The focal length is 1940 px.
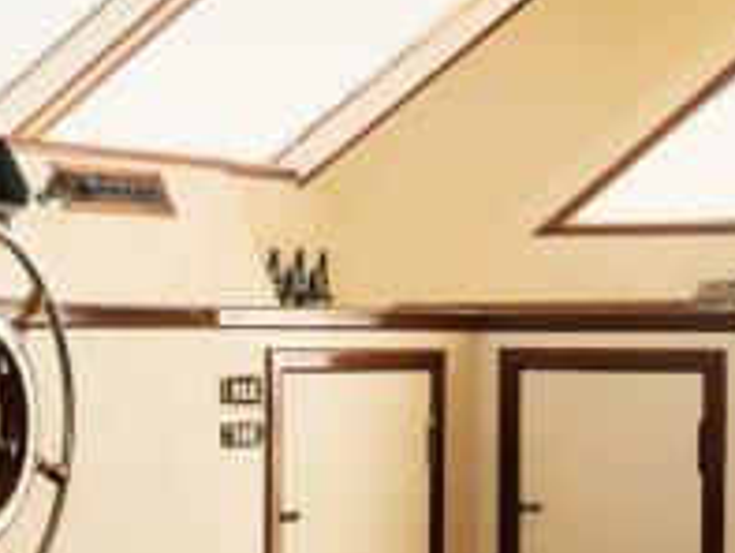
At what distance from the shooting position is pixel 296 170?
5.22 metres

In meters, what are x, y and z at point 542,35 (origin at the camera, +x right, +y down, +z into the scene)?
(0.45, -0.62, 5.07)

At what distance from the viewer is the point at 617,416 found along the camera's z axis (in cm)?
450

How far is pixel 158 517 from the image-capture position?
355 centimetres

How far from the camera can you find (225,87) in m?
4.97

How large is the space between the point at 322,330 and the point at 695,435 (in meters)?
0.92

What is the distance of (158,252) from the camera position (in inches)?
175

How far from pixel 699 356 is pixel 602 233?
0.87 metres

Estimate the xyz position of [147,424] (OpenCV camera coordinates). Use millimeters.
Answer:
(-402, 269, 3527)

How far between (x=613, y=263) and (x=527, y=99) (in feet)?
1.61

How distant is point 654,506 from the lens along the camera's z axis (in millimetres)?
4467

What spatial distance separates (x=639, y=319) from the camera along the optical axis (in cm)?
446

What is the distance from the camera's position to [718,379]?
4423mm

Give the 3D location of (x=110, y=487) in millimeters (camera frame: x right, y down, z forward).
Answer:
(-453, 371, 3399)

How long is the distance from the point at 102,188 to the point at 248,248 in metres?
0.59

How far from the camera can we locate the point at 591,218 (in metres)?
5.28
